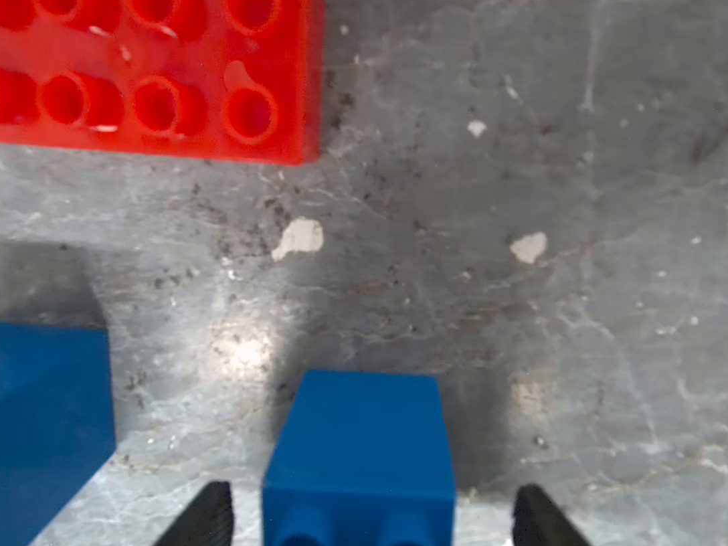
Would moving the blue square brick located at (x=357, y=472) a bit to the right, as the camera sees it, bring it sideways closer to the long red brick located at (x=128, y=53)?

No

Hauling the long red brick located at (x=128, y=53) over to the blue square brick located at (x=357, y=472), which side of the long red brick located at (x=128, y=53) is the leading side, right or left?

Right

